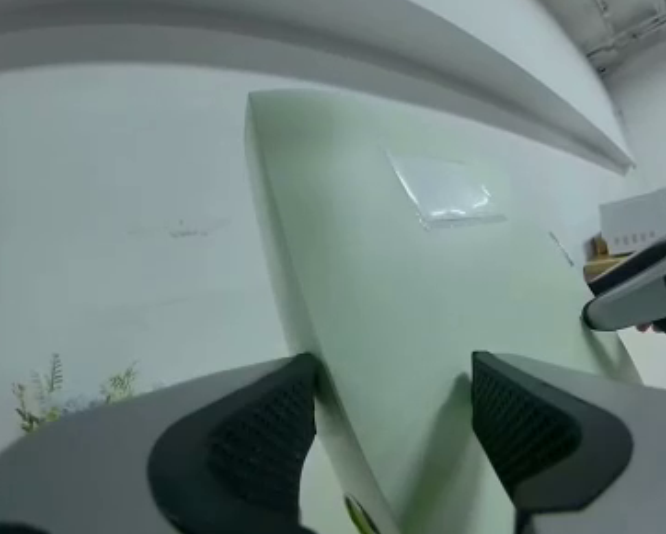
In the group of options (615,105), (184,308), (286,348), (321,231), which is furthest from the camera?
(615,105)

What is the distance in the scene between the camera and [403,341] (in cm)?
11.5

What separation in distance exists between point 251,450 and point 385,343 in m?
0.06

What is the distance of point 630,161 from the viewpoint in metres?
2.10

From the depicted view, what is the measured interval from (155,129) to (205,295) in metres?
0.26

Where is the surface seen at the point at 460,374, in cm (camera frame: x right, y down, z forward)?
(5.4, 5.0, 11.3)

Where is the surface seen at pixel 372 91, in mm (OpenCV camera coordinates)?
(78, -400, 547)

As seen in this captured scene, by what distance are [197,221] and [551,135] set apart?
1580 millimetres

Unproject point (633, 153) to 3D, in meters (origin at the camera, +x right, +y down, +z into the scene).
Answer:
(4.529, -1.549, 2.444)

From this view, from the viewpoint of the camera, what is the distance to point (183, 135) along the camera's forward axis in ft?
1.26

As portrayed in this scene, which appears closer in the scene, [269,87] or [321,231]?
[321,231]

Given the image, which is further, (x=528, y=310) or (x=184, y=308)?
(x=184, y=308)

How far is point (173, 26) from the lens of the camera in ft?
1.22

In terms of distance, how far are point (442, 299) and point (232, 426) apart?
0.318 ft

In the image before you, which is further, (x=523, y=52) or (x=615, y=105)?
(x=615, y=105)

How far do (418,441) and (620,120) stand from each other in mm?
5363

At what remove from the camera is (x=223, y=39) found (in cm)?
41.1

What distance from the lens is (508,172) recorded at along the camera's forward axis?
0.76m

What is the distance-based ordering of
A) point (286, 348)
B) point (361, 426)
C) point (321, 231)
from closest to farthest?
point (361, 426) < point (321, 231) < point (286, 348)

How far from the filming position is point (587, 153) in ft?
4.53

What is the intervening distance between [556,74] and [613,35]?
336.6 cm

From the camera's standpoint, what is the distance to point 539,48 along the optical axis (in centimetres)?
83.5

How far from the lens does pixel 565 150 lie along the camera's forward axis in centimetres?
112.2
